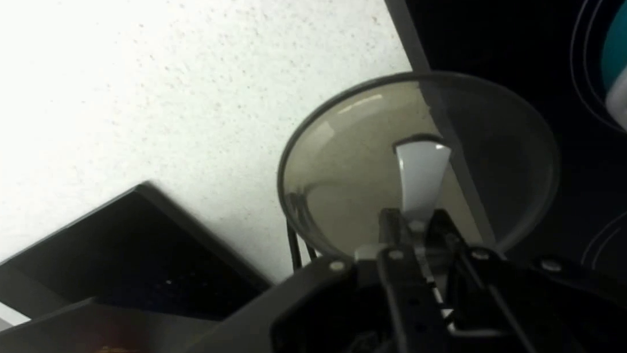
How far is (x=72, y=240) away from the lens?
43.0 centimetres

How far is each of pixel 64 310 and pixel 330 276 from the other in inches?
11.15

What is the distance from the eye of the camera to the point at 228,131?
0.314m

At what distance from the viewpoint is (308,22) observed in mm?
246

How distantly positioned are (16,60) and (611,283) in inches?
14.45

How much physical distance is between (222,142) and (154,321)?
6.38 inches

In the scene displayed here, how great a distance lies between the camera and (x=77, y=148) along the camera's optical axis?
35.8 cm

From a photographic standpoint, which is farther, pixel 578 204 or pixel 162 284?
pixel 162 284

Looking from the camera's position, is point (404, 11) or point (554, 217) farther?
point (554, 217)

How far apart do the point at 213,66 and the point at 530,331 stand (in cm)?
24.6

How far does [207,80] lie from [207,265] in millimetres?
199

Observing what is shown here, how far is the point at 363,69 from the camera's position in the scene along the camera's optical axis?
258 mm

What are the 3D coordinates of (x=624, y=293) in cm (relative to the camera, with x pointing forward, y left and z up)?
(10.2, -7.9, -2.9)

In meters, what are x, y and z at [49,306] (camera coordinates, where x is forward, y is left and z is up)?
(0.541, 0.330, -0.162)

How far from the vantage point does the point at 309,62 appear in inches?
10.34

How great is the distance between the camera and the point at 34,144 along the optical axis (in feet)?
1.195

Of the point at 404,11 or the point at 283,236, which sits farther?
the point at 283,236

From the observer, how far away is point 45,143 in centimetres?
36.2

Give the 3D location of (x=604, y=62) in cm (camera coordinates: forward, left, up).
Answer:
(20.6, -14.7, 5.8)

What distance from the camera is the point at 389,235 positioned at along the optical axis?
0.145m

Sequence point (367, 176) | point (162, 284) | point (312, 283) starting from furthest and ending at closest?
point (162, 284) → point (367, 176) → point (312, 283)

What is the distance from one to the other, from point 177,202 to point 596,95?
1.070 ft

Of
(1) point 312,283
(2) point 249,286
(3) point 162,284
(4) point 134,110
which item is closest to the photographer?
(1) point 312,283
